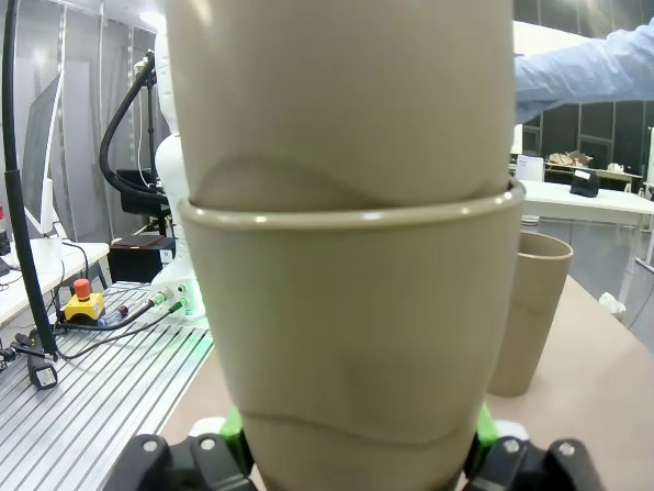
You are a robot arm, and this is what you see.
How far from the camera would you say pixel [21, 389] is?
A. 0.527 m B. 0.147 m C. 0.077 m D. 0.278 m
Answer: A. 0.527 m
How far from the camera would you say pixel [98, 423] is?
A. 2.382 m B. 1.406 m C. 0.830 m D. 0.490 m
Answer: D. 0.490 m
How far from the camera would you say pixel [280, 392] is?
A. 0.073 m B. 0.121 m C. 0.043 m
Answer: A. 0.073 m
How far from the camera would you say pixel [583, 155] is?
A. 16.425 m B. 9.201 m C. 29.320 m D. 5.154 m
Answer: D. 5.154 m
